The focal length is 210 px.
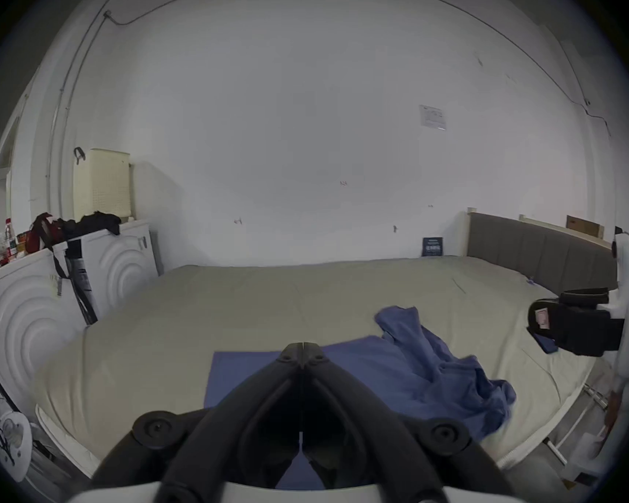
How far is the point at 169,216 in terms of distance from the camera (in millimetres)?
1159

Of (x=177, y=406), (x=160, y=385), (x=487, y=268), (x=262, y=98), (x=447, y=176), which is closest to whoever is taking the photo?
(x=177, y=406)

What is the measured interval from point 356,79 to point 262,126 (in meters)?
0.687

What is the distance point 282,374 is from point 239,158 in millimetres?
1283

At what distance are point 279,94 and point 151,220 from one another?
1.193 metres

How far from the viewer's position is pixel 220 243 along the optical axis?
122.7 centimetres

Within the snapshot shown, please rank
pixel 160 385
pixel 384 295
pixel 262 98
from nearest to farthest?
pixel 160 385, pixel 384 295, pixel 262 98

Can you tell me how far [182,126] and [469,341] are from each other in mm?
1781

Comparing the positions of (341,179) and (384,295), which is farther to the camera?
(341,179)

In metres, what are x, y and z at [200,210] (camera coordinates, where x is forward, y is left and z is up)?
(1.170, 0.715, 0.265)

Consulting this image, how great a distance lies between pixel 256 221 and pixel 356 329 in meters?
0.898

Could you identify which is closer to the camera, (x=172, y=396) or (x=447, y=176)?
(x=172, y=396)

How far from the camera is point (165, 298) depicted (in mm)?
716

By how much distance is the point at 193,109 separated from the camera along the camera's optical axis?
1001 mm

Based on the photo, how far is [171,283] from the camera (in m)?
0.879

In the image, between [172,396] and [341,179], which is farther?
[341,179]

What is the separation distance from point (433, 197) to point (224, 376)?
4.854 feet

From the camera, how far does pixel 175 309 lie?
0.639 m

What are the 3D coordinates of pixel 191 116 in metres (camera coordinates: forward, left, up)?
(1.013, 0.784, 0.891)

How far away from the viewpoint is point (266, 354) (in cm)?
46.3

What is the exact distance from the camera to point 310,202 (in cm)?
120.9

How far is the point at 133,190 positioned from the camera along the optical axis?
3.538ft

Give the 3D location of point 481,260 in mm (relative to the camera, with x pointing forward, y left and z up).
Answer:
(1074, -1088, -47)
